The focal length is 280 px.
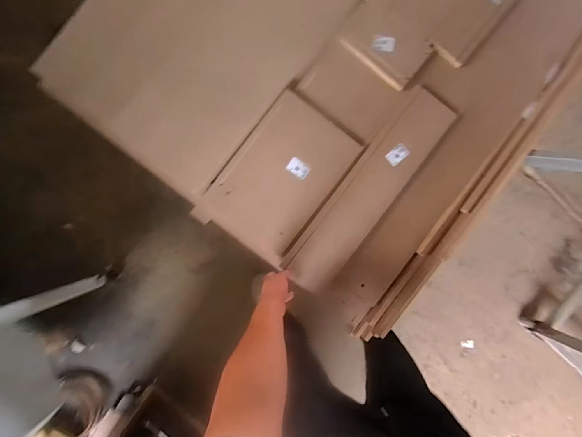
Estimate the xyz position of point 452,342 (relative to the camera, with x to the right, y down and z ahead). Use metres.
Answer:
(0.771, 0.594, 1.346)

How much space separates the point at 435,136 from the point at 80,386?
1.762m

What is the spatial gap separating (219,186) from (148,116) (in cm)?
30.7

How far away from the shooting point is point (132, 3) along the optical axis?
814 millimetres

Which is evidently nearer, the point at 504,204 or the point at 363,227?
the point at 363,227

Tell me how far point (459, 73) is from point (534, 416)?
160.8 centimetres

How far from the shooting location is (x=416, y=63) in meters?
0.820

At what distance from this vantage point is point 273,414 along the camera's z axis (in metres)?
0.371

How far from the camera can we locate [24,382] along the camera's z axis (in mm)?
906

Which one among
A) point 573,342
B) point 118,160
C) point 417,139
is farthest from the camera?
point 118,160

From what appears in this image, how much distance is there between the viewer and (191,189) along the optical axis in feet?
2.621

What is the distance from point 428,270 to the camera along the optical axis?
0.821 metres

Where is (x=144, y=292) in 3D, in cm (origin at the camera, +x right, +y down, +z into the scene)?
(-70.4, 35.4, 135.0)

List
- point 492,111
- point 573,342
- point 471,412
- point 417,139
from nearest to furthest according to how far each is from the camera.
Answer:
point 417,139 → point 492,111 → point 573,342 → point 471,412

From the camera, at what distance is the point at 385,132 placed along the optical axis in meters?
0.823

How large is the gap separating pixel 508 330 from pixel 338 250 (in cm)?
110.2

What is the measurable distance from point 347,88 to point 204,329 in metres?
1.266

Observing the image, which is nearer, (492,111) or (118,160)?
(492,111)

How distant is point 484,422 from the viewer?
4.287 ft

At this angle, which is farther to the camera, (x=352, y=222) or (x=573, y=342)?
(x=573, y=342)

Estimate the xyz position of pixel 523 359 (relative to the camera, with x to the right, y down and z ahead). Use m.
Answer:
(1.090, 0.661, 1.324)

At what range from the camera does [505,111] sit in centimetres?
87.5

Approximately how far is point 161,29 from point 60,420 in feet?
5.386
